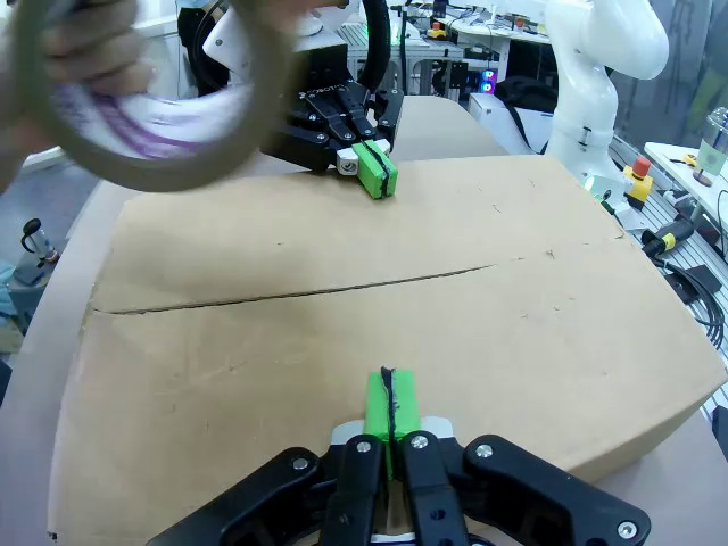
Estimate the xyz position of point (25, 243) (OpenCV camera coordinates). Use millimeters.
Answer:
(-1128, -112, 1052)

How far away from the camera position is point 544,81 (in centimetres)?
196.0

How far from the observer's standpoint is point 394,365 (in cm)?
17.2

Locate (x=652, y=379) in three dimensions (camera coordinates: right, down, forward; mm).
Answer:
(147, 51, 166)

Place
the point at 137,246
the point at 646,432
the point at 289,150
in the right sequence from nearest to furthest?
the point at 646,432, the point at 137,246, the point at 289,150

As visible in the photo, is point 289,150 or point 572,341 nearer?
point 572,341

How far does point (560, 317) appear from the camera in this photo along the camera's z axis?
189 millimetres

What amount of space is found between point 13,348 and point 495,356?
182.2 centimetres

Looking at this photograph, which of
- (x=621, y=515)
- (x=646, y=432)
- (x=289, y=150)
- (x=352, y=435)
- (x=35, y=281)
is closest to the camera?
(x=621, y=515)

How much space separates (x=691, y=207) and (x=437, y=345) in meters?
0.946

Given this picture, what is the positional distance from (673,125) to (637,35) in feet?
10.712

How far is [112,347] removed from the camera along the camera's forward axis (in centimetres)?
17.3

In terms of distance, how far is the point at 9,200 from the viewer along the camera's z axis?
2090 millimetres

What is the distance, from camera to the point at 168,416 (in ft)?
0.491

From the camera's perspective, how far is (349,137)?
11.08 inches

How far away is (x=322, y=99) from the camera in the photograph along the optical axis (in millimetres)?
303

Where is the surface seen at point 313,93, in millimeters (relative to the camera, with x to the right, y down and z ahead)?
(-38, -146, 305)

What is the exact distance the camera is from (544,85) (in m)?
1.754

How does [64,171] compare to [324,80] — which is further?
[64,171]

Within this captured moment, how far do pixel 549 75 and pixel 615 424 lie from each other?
92.08 inches

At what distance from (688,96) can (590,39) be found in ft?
10.994

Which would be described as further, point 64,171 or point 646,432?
point 64,171

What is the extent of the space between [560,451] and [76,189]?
2854 millimetres
